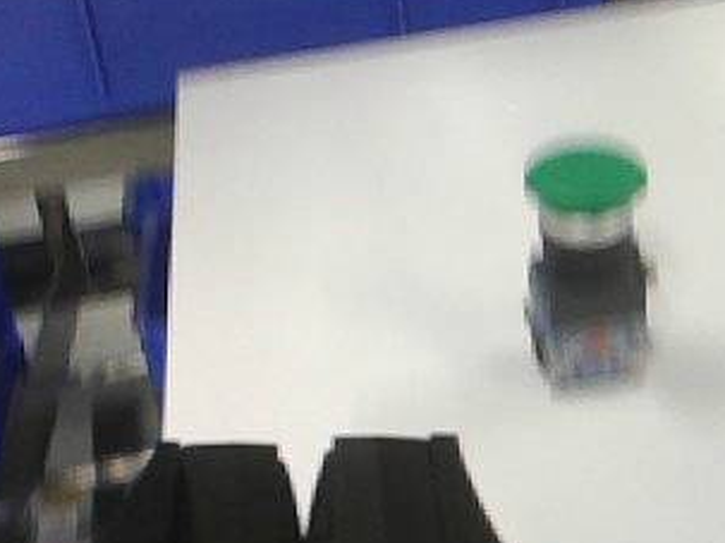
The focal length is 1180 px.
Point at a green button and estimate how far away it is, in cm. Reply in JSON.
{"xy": [582, 178], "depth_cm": 37.0}
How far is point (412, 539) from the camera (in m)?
0.093
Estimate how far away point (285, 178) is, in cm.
55.0
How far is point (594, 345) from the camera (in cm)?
38.5
